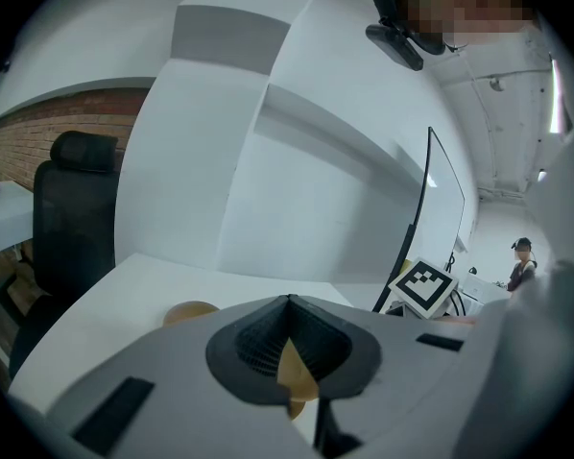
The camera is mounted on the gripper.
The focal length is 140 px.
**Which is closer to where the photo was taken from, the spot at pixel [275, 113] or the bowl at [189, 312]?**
Should be the bowl at [189, 312].

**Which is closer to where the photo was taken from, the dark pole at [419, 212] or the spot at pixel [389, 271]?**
Should be the dark pole at [419, 212].

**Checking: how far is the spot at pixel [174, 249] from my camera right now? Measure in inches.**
Somewhere near 16.0 inches.

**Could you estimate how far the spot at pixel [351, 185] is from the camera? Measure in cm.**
The spot at pixel [351, 185] sits about 76.6 centimeters away.

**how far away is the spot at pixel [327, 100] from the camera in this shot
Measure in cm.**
46.4 centimeters from the camera.

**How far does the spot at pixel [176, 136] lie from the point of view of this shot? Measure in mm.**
It's about 334 millimeters away.

